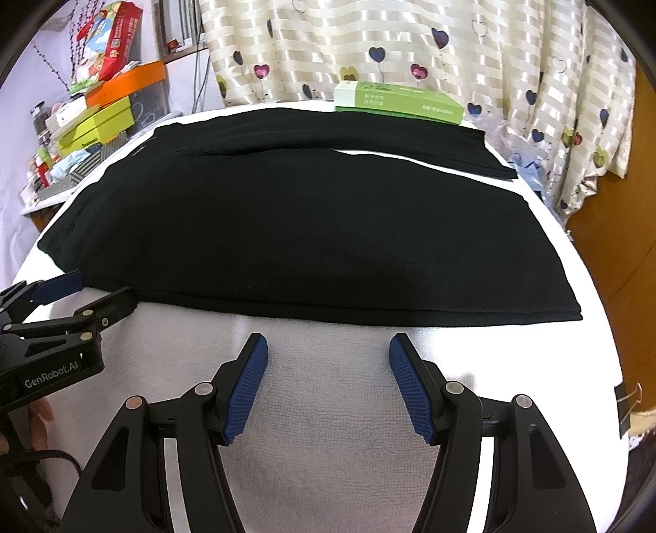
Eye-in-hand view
1. Work out how far pixel <421, 234> is from pixel <398, 431>. Give it in mm. Format: JSON
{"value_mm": 126}
2. Work out how far pixel <466, 374> is from pixel <199, 145>. Give it in mm. Format: JSON
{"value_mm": 348}
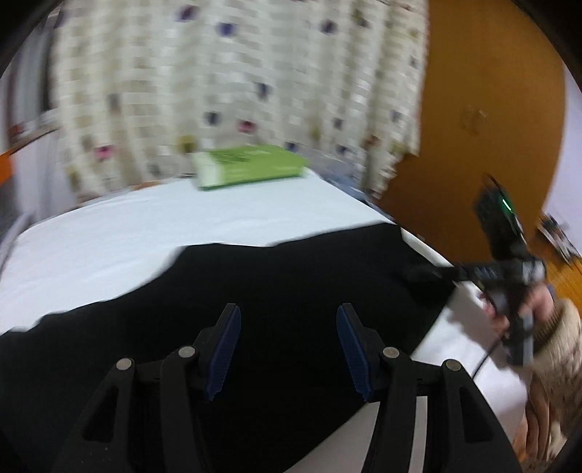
3. Work out how far pixel <331, 279> is from pixel <233, 396>. Give it in mm. Format: JSON
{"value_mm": 161}
4. Work out how far pixel <294, 248> is from pixel <318, 289>. Give it in mm. Format: JSON
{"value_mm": 69}
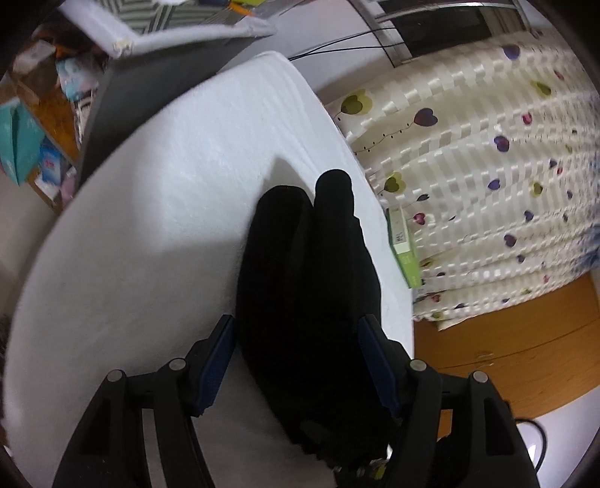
5. Work out how far pixel <455, 128> is from pixel <253, 122>. Give it in mm. Format: JSON
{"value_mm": 515}
6. Work out how far pixel <371, 362> is from pixel <139, 332>. Give it in mm. Format: JSON
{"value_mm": 102}
